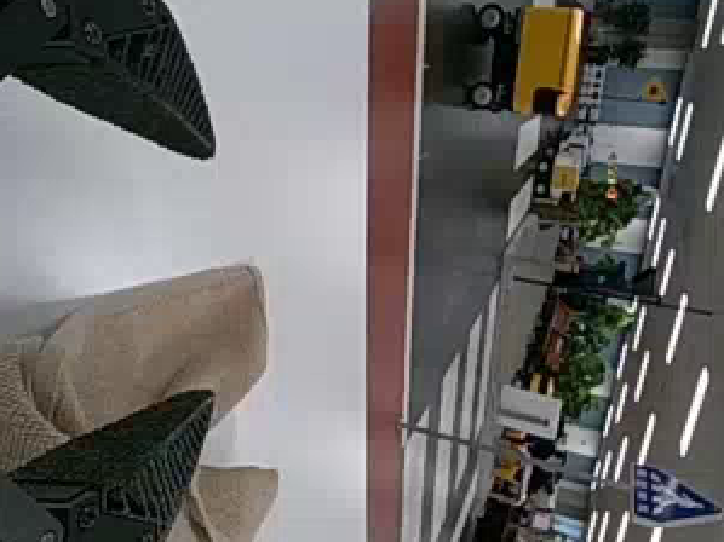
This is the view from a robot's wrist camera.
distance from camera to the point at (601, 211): 834.0 cm
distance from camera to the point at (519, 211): 720.5 cm
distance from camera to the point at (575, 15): 341.5 cm
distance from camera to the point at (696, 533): 505.4 cm
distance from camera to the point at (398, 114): 273.5 cm
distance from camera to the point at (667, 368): 831.1 cm
